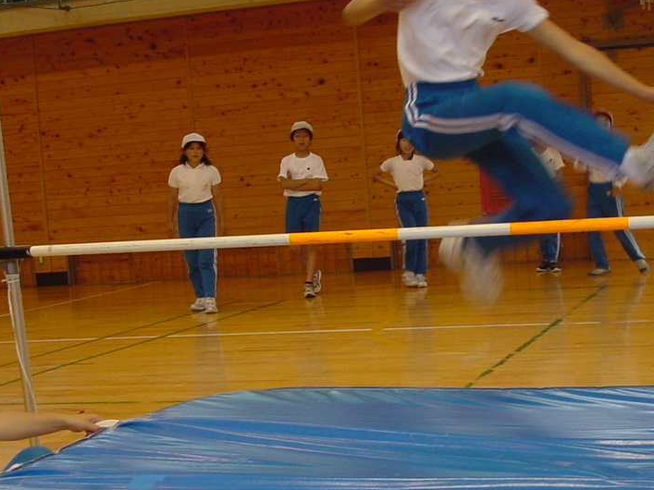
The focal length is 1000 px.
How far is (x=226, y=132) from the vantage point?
1074 cm

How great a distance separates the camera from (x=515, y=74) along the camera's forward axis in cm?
978

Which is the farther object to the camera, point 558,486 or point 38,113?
point 38,113

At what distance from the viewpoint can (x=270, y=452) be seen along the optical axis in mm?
2409

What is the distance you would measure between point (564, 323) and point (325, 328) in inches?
60.1

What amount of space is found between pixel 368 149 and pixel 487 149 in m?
7.60

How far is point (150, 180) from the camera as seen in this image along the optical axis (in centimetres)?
1110

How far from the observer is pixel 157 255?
11537mm

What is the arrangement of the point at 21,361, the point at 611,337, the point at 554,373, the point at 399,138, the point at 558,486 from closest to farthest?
the point at 558,486 → the point at 21,361 → the point at 554,373 → the point at 611,337 → the point at 399,138

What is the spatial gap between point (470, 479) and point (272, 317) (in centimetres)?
527

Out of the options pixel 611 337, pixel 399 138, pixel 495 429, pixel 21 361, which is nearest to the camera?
pixel 495 429

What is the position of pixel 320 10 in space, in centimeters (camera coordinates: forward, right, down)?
(1039, -6, -239)

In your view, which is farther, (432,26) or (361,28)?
(361,28)

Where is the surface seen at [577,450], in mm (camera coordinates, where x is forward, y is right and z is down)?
(2236, 573, 471)

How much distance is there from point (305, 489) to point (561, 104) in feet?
4.02

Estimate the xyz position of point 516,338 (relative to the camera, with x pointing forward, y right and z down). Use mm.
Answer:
(5430, 1044, 516)

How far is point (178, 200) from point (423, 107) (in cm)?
518

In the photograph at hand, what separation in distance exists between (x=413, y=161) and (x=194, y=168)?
190 centimetres

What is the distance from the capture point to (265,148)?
10.6 metres

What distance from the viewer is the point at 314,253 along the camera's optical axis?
9.01 m

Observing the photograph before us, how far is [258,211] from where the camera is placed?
418 inches

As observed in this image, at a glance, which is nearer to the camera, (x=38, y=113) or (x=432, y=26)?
(x=432, y=26)

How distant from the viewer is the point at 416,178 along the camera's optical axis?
8345 millimetres
